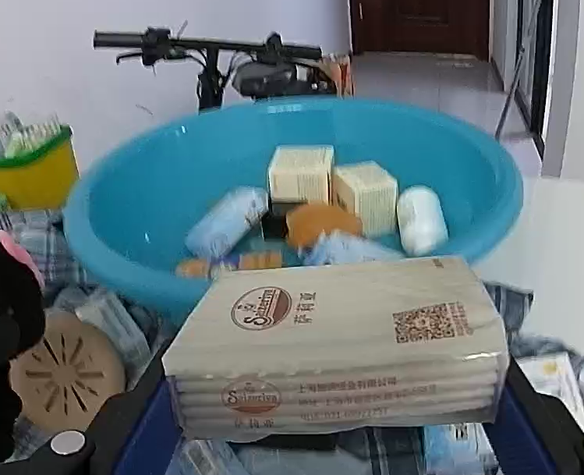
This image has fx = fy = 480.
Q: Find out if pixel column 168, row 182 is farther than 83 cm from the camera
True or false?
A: False
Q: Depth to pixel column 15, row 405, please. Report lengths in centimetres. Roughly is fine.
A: About 19 cm from the camera.
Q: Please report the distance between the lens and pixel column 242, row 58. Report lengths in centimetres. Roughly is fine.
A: It's 94 cm away.
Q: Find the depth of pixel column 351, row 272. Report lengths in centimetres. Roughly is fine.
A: I'd estimate 13 cm.
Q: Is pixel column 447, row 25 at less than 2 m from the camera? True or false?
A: False
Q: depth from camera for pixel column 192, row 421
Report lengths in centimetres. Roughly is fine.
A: 10 cm or so.
